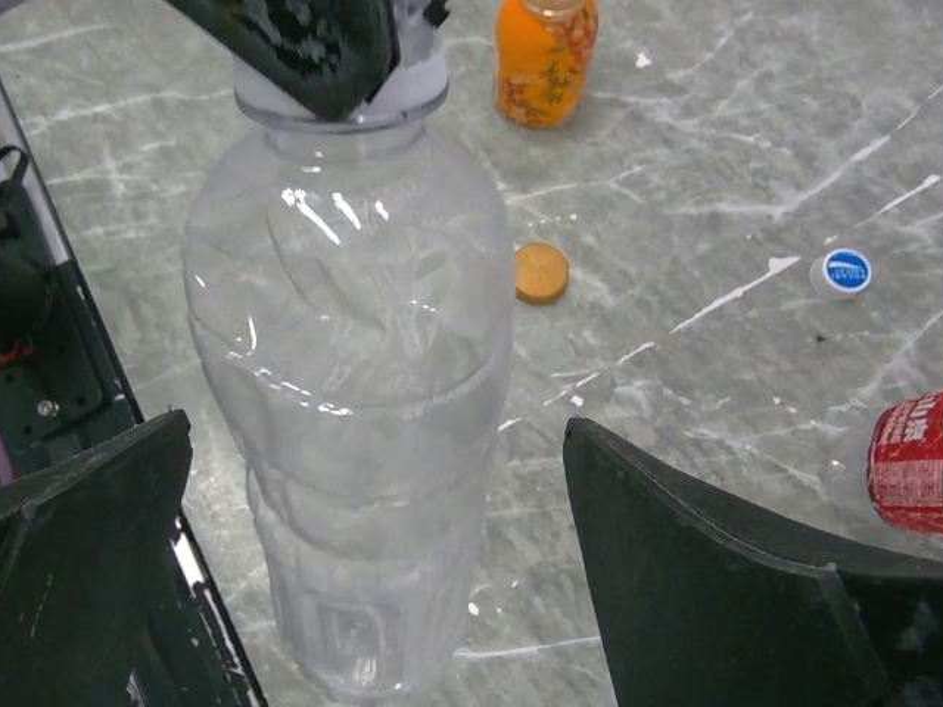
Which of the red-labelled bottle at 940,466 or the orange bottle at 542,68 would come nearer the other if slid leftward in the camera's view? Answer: the red-labelled bottle
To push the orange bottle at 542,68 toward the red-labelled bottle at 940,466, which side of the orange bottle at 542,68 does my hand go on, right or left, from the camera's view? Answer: left
